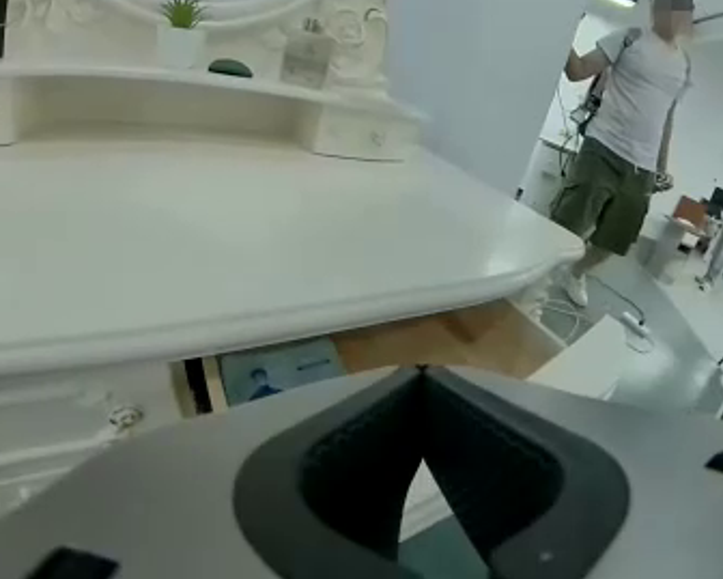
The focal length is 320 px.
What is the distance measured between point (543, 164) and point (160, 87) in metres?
3.076

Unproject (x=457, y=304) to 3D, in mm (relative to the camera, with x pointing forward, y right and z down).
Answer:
(260, 76, 14)

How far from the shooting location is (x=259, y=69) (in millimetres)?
388

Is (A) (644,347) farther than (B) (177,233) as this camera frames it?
Yes

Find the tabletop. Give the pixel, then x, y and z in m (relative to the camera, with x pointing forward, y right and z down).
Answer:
[132, 246], at (0.216, -0.164, -0.023)

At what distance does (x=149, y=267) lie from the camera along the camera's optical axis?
205 mm

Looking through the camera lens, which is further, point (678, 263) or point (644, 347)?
point (678, 263)

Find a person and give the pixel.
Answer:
(620,138)

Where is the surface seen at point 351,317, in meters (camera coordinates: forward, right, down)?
(0.221, -0.007, 0.019)

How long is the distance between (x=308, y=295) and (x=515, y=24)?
0.790 meters

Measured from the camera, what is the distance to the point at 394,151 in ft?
1.576

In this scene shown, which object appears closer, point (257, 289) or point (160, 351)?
point (160, 351)

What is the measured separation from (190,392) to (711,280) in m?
5.143

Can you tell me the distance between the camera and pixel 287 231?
27.4 centimetres

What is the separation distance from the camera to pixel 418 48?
593mm

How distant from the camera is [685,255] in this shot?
8.154 ft

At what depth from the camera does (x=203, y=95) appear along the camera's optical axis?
1.183ft

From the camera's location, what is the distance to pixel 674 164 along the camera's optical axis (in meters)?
2.357

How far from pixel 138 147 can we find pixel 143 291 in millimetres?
262
